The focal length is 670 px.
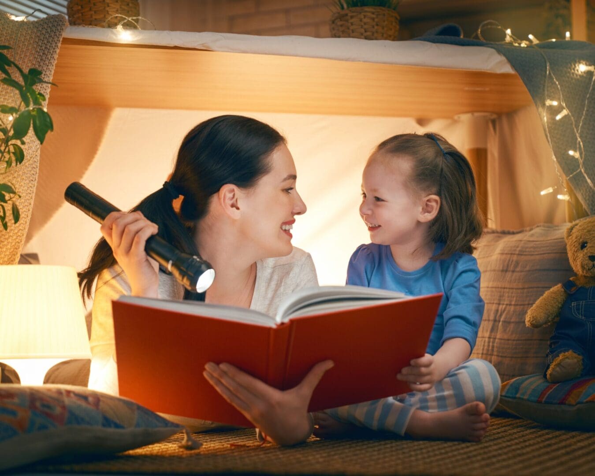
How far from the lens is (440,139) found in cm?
152

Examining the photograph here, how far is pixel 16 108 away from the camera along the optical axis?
132cm

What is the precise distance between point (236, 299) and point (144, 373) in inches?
18.7

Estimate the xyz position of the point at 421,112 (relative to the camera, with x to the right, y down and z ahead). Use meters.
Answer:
(0.37, -0.38, 1.99)

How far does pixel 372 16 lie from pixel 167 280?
87 centimetres

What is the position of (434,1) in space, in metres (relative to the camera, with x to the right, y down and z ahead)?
(0.48, -0.83, 2.33)

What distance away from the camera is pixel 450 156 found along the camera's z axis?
1.48 m

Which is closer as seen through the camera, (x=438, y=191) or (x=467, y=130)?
(x=438, y=191)

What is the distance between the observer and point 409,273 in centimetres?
141

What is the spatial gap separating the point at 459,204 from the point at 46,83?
90 cm

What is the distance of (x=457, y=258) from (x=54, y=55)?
3.09ft

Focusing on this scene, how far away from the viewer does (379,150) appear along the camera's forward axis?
4.79ft

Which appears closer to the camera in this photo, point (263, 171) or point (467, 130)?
point (263, 171)

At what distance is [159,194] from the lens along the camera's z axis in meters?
1.32

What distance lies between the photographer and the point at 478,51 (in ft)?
5.26

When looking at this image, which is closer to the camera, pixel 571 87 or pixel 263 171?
pixel 263 171

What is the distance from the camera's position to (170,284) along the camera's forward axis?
1292 mm

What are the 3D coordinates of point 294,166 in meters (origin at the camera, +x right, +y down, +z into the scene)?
(-0.01, -0.14, 1.35)

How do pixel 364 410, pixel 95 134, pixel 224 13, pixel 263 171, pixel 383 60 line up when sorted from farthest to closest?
1. pixel 224 13
2. pixel 95 134
3. pixel 383 60
4. pixel 263 171
5. pixel 364 410

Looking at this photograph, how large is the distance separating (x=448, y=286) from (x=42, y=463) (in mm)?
839

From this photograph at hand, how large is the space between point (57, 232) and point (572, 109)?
4.64 feet

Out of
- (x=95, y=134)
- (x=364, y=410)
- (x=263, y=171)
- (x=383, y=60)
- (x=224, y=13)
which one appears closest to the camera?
(x=364, y=410)

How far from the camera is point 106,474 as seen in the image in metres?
0.76
